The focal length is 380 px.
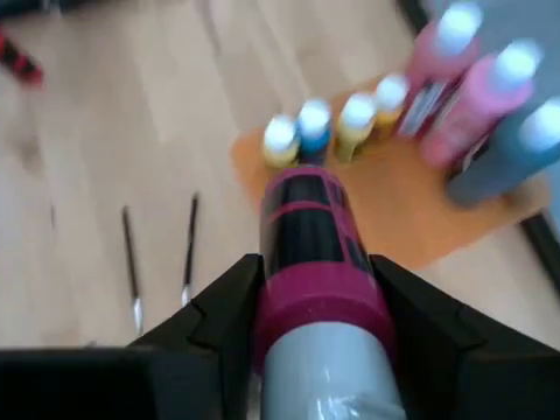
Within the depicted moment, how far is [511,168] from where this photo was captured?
11.62 inches

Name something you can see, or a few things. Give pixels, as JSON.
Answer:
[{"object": "black band", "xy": [310, 250]}]

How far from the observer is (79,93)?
18.56 inches

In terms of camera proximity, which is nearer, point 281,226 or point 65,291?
point 281,226

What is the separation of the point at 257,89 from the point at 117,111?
17.4 cm

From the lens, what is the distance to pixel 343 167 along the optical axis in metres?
0.428

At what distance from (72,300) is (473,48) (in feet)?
1.485

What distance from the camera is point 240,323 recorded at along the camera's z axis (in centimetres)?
7.3

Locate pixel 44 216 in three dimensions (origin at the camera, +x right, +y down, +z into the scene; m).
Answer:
(-0.271, 0.007, 0.435)

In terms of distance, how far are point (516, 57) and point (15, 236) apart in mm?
518

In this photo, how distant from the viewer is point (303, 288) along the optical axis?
0.255 ft

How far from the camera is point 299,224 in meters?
0.101

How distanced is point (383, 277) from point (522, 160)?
0.830ft

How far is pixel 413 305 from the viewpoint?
0.075 meters

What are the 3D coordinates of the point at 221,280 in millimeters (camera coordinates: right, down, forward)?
(-13, 16, 86)

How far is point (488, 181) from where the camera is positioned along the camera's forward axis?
32.9 centimetres

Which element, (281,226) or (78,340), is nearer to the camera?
(281,226)

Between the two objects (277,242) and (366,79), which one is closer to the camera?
(277,242)
